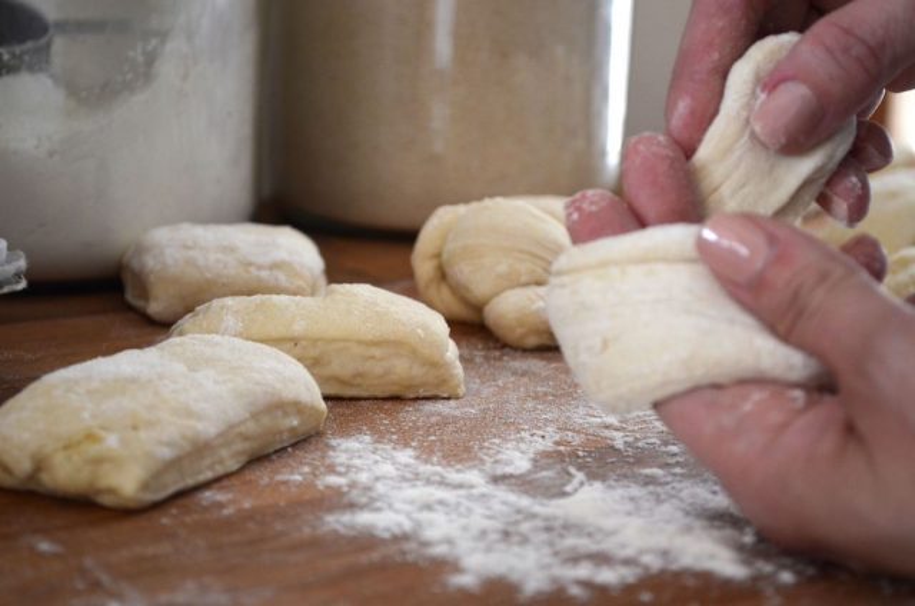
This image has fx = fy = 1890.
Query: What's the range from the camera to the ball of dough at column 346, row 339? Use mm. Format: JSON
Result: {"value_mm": 632}
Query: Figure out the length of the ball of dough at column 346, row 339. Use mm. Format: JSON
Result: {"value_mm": 90}
